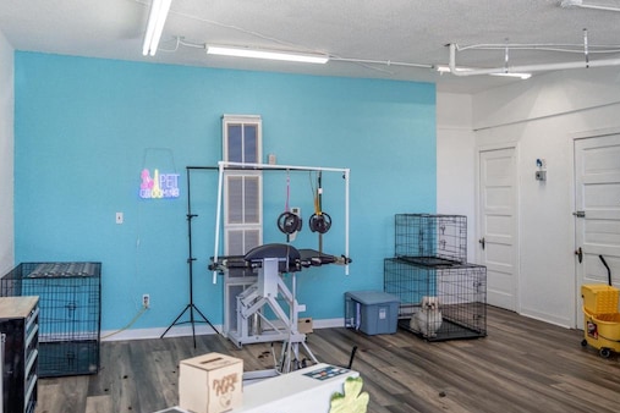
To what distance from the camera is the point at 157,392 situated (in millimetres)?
4133

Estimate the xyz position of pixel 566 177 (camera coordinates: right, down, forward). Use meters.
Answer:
(2.96, -0.33, 6.10)

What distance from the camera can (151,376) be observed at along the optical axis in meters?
4.48

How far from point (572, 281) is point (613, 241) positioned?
26.9 inches

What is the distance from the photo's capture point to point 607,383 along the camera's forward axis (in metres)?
4.30

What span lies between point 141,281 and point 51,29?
2.58 m

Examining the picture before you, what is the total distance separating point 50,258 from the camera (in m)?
5.37

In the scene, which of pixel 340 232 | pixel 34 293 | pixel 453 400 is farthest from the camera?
pixel 340 232

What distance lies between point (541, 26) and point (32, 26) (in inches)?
172

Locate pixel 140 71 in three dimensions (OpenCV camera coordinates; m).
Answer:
(-1.81, -1.44, 5.65)

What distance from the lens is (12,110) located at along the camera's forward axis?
5198mm

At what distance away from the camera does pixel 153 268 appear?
5668 millimetres

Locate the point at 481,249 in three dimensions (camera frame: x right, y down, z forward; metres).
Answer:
(2.43, 0.62, 7.54)

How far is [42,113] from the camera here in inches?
211

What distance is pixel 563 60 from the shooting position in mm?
5634

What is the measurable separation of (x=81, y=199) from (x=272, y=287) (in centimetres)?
238

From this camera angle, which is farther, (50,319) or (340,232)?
(340,232)

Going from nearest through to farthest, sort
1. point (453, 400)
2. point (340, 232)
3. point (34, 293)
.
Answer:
point (453, 400) → point (34, 293) → point (340, 232)

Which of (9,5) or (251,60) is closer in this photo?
(9,5)

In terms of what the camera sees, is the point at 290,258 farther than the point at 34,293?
No

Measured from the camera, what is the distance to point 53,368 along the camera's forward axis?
464cm

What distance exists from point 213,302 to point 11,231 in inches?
83.2

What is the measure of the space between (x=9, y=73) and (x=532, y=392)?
538 centimetres
